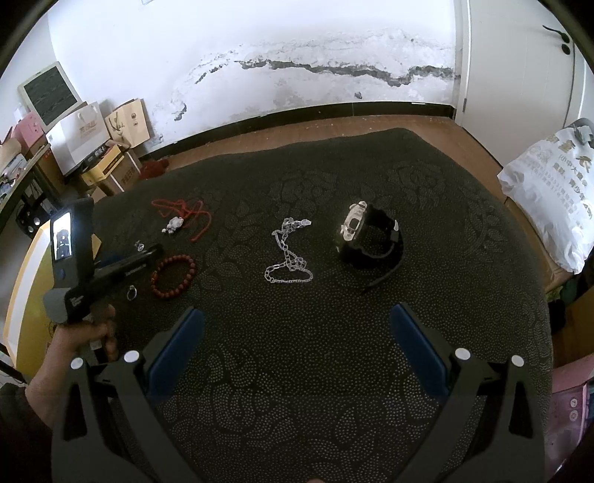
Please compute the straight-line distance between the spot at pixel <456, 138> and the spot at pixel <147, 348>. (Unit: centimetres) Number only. 166.6
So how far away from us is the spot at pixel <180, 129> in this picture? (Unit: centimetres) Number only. 136.9
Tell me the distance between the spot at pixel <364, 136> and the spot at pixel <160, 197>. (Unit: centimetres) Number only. 39.6
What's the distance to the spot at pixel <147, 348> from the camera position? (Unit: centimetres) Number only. 6.8
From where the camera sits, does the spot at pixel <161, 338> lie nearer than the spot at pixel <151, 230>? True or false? True.
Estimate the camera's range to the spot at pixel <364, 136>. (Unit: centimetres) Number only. 37.3
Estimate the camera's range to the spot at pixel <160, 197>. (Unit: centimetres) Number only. 36.6
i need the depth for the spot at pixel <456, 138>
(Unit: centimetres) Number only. 110.1
